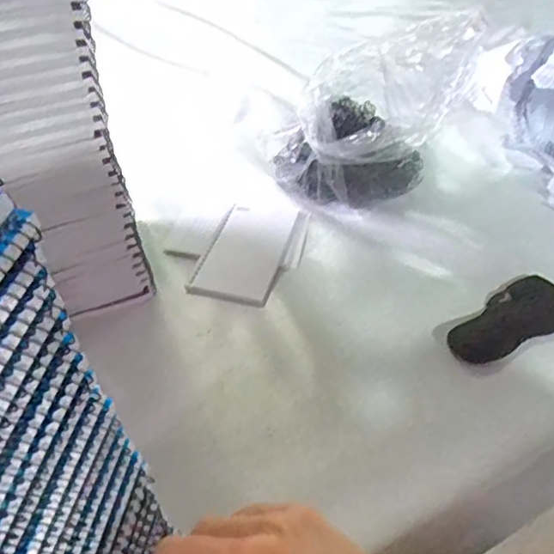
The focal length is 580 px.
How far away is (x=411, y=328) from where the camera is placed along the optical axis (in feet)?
1.669

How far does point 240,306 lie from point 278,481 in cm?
17.9

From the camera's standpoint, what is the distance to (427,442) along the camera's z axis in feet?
1.389

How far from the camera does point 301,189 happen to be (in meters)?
0.635

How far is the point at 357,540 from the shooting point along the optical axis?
1.232 feet

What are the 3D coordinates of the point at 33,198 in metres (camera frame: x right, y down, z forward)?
(-0.189, -0.061, 0.454)

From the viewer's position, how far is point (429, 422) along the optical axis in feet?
1.429

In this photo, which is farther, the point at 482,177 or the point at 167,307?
the point at 482,177

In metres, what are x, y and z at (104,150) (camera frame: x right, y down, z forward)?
(-0.134, -0.098, 0.451)

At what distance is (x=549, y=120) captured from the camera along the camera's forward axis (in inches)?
25.21

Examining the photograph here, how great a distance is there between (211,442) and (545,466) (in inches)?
10.04

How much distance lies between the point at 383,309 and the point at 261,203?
0.610ft

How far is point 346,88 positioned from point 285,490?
38.6 centimetres

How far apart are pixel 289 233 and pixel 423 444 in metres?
0.255

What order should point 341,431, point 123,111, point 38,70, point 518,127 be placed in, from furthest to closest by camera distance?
1. point 123,111
2. point 518,127
3. point 341,431
4. point 38,70

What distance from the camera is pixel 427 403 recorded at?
44.7cm

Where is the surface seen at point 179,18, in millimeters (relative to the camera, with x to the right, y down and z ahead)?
(-171, -453, 1021)

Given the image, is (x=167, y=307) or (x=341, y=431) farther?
(x=167, y=307)

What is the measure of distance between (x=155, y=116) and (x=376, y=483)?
26.75 inches

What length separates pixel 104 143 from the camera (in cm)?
44.8

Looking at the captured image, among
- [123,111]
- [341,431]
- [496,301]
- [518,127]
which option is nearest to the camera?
[341,431]

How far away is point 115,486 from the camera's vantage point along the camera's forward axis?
11.15 inches

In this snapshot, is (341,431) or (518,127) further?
(518,127)
